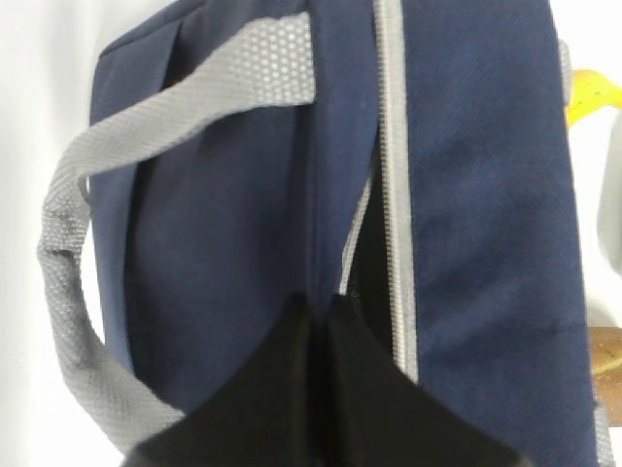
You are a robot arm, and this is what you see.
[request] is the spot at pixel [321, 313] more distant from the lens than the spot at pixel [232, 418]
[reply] yes
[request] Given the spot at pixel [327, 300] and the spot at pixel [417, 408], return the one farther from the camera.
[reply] the spot at pixel [327, 300]
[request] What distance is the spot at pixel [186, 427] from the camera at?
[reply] 0.063m
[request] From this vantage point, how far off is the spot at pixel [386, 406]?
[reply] 0.071m
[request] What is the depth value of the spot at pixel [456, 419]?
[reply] 0.068m
